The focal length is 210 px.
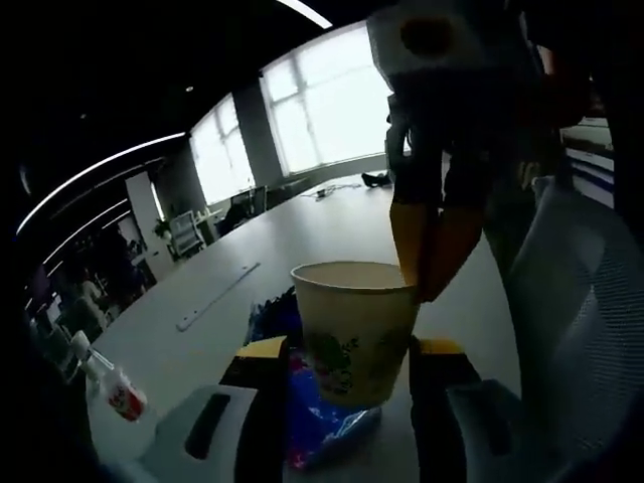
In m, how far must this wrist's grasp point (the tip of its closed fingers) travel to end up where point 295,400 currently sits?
0.111

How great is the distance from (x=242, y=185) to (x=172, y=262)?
1716 mm

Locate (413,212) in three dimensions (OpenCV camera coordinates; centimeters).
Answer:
(3.6, -1.8, 10.3)

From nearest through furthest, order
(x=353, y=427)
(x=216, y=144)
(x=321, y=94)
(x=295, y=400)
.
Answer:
(x=353, y=427) → (x=295, y=400) → (x=321, y=94) → (x=216, y=144)

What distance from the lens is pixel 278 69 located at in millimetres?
2112

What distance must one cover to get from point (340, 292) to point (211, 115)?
4.437m

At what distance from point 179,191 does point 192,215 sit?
236.1cm

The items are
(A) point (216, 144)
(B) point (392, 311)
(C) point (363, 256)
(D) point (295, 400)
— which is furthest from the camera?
(A) point (216, 144)

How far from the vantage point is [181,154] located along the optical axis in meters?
3.477

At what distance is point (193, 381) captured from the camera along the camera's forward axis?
0.712 ft

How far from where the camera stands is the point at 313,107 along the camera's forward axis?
222.6cm

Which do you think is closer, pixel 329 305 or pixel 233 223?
pixel 329 305

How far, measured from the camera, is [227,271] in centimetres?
57.4

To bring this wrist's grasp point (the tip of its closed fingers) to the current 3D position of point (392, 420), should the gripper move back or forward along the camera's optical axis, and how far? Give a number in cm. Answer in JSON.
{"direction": "forward", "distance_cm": 2.3}

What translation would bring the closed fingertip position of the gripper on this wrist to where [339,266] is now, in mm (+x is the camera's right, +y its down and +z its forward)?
(0, -38, 30)

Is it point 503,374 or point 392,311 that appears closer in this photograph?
point 392,311

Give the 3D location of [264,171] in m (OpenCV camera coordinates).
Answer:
(-1.172, -1.144, 2.887)

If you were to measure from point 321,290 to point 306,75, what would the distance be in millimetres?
2995

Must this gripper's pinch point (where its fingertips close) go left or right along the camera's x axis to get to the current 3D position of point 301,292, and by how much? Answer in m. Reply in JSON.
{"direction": "left", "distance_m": 0.018}

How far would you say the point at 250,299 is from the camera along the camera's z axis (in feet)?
1.328

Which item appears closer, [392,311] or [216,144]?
[392,311]

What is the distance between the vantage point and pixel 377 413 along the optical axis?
15.8cm

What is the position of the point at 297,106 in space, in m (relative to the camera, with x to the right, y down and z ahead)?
(-0.592, -1.850, 2.289)

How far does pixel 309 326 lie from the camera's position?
10.4 cm

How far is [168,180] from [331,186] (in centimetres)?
530.7

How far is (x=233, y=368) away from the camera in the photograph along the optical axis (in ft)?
0.254

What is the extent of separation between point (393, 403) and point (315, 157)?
2.741 meters
